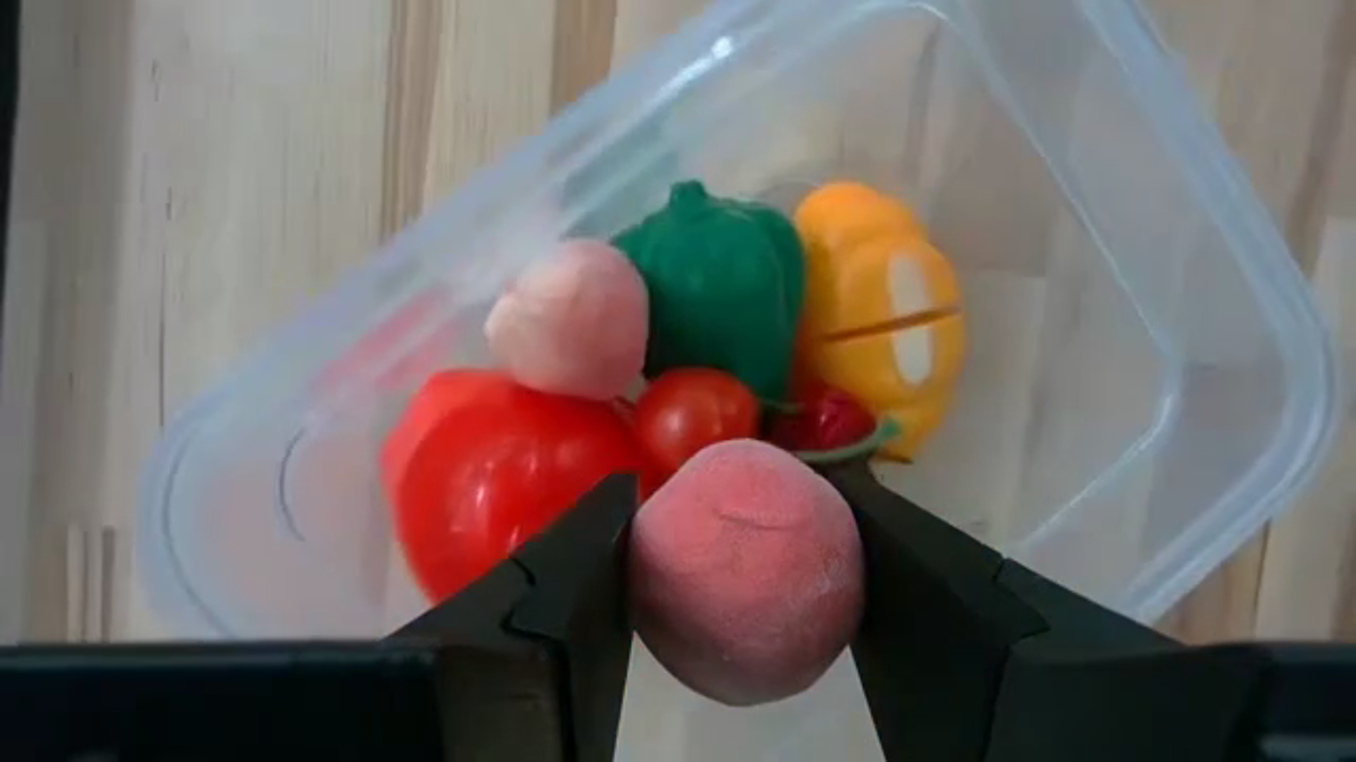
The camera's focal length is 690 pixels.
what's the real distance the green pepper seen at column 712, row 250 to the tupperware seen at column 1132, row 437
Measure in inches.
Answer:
5.9 in or so.
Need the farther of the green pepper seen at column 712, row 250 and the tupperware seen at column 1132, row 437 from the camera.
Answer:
The tupperware, I'd say.
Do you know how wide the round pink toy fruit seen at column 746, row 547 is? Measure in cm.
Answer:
About 3.1 cm.
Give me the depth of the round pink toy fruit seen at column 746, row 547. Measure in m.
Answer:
It's 0.081 m away.
